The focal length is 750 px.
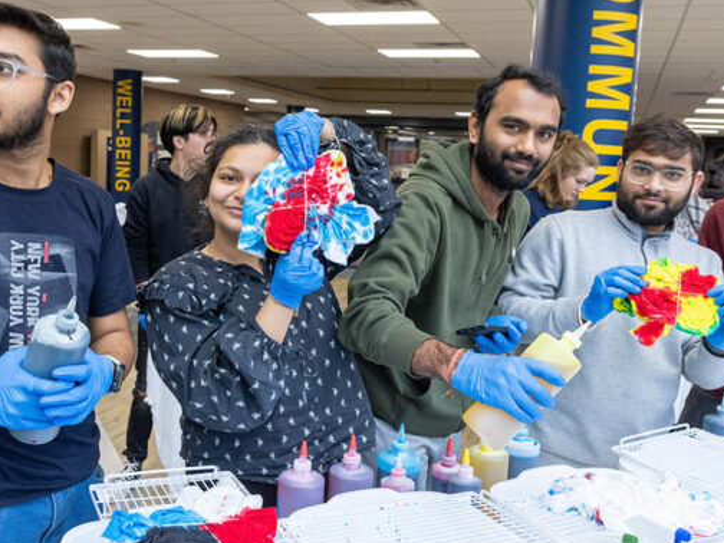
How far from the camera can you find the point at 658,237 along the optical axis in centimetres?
208

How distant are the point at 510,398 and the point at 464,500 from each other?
207mm

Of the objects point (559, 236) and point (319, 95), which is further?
point (319, 95)

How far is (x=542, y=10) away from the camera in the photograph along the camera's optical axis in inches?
149

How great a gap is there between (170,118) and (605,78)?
208cm

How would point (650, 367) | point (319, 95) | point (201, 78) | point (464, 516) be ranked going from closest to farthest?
1. point (464, 516)
2. point (650, 367)
3. point (201, 78)
4. point (319, 95)

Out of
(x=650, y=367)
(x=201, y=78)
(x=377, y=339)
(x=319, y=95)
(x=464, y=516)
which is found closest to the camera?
(x=464, y=516)

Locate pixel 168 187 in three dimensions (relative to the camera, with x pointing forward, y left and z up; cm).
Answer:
(358, 94, 41)

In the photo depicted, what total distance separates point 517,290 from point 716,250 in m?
0.87

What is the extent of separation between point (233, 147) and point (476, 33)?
739cm

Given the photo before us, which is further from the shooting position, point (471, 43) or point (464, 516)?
point (471, 43)

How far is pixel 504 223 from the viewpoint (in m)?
2.06

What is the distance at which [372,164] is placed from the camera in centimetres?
175

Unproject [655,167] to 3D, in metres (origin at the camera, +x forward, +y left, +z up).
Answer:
(2.01, -0.75, 0.27)

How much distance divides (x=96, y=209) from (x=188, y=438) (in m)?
0.54

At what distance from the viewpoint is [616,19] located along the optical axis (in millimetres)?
3618

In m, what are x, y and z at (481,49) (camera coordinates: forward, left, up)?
(9.53, -1.49, 2.78)

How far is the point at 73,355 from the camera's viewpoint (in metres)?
1.23

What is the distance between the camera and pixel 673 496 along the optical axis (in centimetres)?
136

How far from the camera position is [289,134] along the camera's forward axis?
4.71ft

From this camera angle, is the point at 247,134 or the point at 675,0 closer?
the point at 247,134

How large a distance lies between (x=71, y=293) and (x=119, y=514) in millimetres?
554

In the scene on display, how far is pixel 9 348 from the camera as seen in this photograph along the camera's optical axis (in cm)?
141
